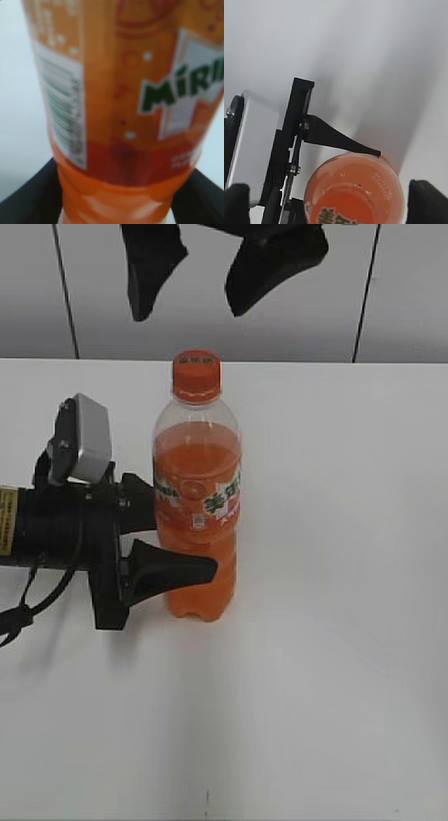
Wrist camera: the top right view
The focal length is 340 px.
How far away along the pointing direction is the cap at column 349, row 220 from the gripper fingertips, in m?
I'd say 0.018m.
